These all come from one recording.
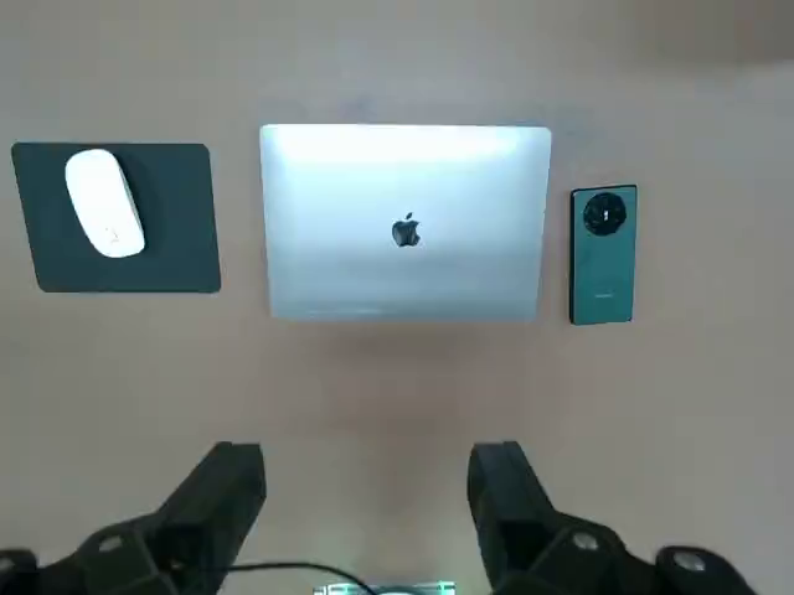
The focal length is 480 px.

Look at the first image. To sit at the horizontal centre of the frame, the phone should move left.
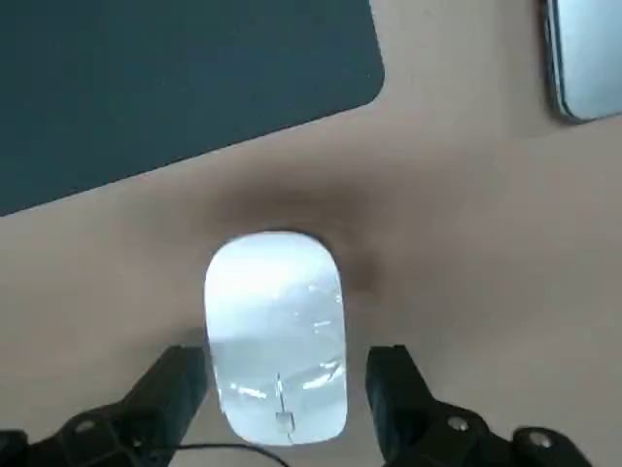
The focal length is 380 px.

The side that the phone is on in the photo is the right.
